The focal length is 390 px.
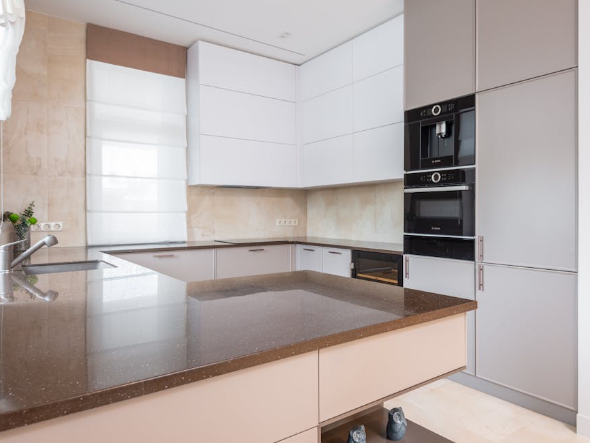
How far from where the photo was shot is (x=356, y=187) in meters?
4.17

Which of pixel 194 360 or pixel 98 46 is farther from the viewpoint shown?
pixel 98 46

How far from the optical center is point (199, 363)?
690mm

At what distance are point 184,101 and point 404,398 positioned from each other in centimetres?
323

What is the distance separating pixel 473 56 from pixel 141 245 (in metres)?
3.00

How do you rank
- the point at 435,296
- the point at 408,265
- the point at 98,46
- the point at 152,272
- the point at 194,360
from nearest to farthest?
the point at 194,360 < the point at 435,296 < the point at 152,272 < the point at 408,265 < the point at 98,46

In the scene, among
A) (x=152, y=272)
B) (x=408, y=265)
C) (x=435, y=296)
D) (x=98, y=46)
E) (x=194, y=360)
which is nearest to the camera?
(x=194, y=360)

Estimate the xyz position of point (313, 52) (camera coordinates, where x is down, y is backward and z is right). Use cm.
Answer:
(-172, -398, 19)

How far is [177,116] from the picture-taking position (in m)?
3.82

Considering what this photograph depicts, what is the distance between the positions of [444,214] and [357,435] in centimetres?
186

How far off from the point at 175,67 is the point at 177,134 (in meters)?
0.65

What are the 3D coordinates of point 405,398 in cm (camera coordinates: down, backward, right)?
(111, -245, 70)

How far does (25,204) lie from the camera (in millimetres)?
3152

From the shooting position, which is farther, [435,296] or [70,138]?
[70,138]

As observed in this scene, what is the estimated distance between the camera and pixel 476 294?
2506 millimetres

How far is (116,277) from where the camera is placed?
167cm

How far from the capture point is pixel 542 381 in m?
2.21

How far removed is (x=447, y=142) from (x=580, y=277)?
113 cm

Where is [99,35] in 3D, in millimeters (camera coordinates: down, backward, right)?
(-1624, -3427, -1703)

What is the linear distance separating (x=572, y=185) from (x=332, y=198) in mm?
2639

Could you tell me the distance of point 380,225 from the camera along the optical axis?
387 cm

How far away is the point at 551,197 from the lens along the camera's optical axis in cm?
215

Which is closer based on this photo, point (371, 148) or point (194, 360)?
point (194, 360)
